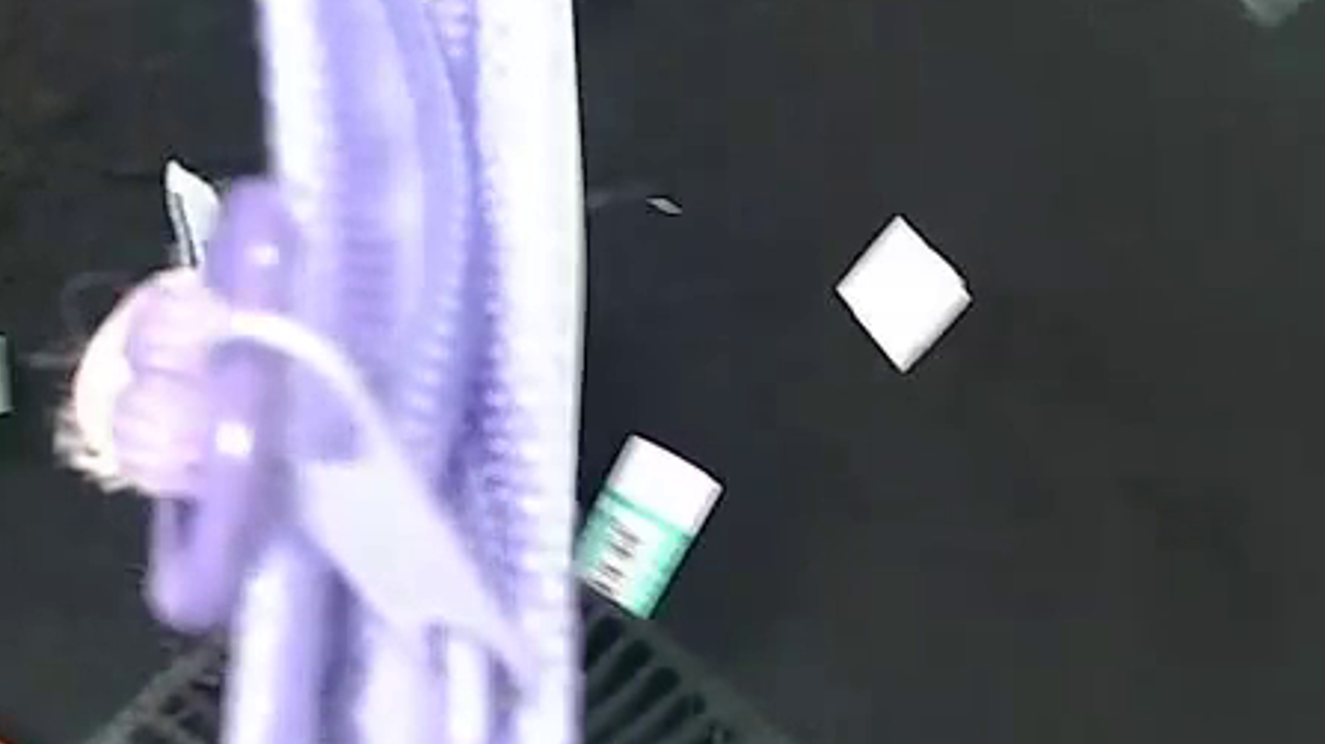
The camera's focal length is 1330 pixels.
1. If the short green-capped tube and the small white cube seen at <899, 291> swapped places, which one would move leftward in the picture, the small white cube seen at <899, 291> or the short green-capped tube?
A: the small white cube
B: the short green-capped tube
A
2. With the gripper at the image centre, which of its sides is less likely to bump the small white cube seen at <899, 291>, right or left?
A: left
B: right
A
